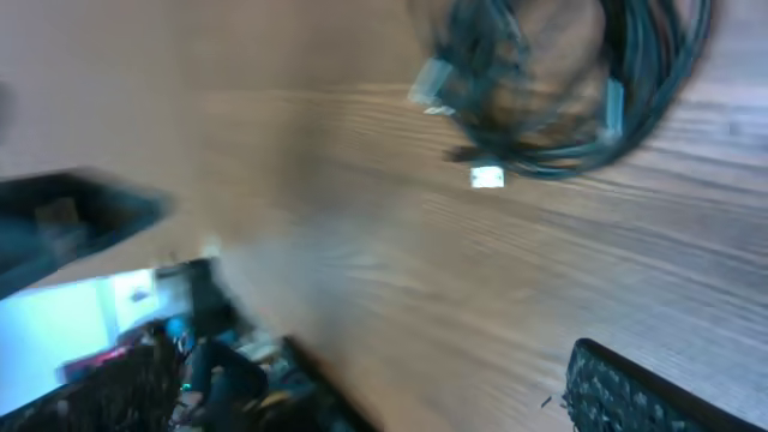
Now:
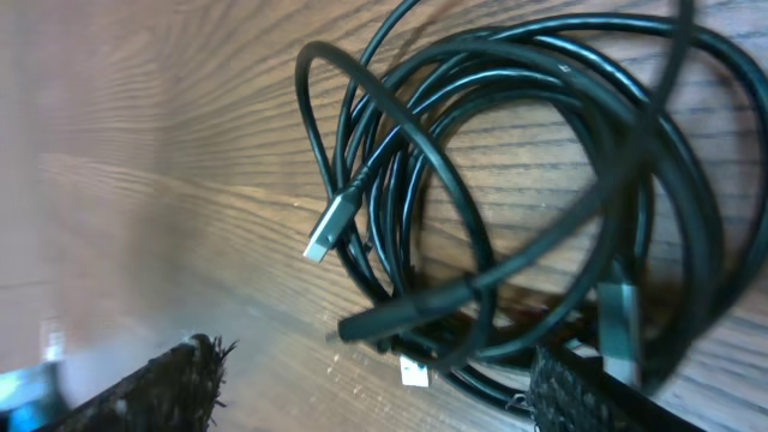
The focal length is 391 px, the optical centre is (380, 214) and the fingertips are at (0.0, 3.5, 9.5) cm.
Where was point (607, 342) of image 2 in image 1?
[609, 117]
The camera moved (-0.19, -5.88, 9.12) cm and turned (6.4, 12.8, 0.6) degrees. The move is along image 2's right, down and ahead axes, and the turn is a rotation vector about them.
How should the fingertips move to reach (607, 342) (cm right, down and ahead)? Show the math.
Match in image 1: (609, 117)
Lens distortion: small
Corrected for the turn = (609, 117) rotated by (-6.4, -12.8, -0.6) degrees = (500, 168)
Parallax in y = 168 − 342 = -174 px
Pixels from centre = 168 − 214 = -46 px
Depth = (focal length × move down − pixels from centre × move ahead) / parallax = (391 × (-5.88) − (-46) × 9.12) / (-174) = (-2299.08 − (-419.52)) / (-174) = -1879.56 / (-174) = 10.8 cm
Right of the camera = (x − centre x) × depth / focal length = (607 − 380) × 10.8 / 391 = 6.3 cm
Down from the camera = (y − centre y) × depth / focal length = (342 − 214) × 10.8 / 391 = 3.5 cm
Offset = (right, down, depth) − fingertips = (6.3, 3.5, 10.8) − (0.0, 3.5, 9.5) = (6.3, 0.0, 1.3) cm
Would the fingertips close on that exact spot? no
